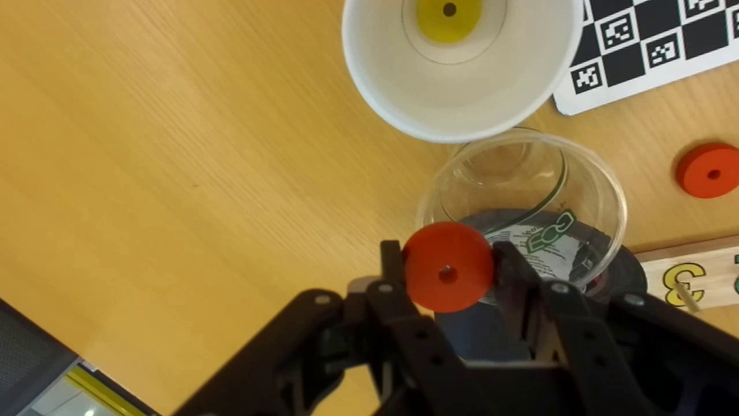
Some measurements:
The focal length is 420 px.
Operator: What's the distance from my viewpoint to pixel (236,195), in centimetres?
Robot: I'd estimate 35.1 cm.
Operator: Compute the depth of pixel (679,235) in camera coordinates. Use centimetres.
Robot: 30.6 cm or so.
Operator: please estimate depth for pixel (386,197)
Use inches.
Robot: That's 13.0 in.
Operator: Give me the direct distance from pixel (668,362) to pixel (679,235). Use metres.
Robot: 0.247 m or so.
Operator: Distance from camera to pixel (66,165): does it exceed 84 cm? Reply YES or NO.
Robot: NO.
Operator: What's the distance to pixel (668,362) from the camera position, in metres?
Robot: The depth is 0.108 m.
